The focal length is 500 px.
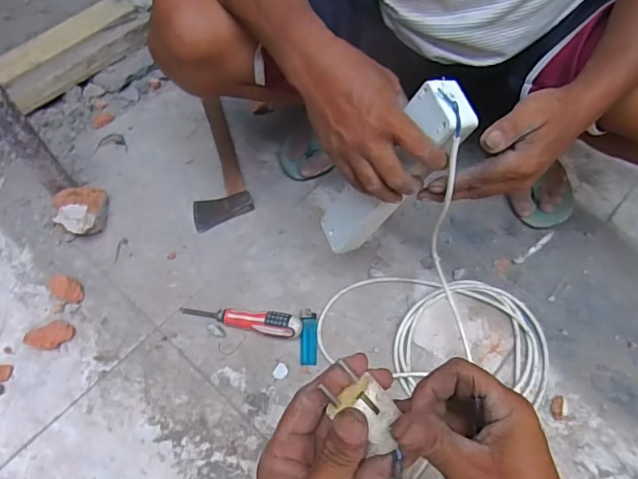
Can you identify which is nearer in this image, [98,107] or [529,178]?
[529,178]

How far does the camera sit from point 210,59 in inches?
22.24

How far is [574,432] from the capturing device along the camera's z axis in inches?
24.93

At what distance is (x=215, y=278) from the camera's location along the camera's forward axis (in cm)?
76.3

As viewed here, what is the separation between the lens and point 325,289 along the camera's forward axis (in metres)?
0.743

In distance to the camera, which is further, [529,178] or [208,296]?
[208,296]

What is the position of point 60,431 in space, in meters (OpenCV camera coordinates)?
(-0.340, 0.252, 0.655)

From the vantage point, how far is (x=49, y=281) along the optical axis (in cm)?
77.0

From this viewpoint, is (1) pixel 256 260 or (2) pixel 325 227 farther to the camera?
(1) pixel 256 260

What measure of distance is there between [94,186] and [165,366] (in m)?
0.357

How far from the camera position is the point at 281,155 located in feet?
2.872

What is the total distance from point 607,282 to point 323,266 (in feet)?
1.385

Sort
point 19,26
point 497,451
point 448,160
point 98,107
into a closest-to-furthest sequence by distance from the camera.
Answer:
point 497,451 < point 448,160 < point 98,107 < point 19,26

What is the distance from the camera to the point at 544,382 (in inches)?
26.05

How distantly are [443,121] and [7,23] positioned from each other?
115.9 cm

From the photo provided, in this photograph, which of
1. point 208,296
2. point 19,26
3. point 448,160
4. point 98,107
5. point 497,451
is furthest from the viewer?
point 19,26

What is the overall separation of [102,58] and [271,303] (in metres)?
0.630

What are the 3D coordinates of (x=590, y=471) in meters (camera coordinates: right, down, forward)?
(0.332, 0.284, 0.609)

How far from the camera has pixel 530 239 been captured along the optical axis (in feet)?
2.541

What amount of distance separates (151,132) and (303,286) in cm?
43.8

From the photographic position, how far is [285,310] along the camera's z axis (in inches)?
28.61

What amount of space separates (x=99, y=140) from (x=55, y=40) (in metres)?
0.223

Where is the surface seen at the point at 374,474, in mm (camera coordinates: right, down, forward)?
(34, 147, 310)
